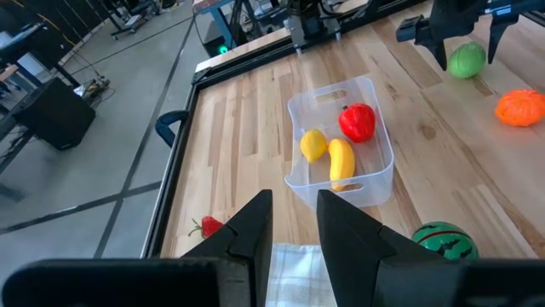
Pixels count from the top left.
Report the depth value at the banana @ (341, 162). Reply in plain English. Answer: Looks like 0.42 m.
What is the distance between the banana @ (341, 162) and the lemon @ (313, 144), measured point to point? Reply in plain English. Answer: I'd say 0.07 m.
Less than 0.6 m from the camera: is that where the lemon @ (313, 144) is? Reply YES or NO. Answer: YES
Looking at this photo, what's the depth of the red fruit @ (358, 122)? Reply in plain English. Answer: Estimated at 0.44 m.
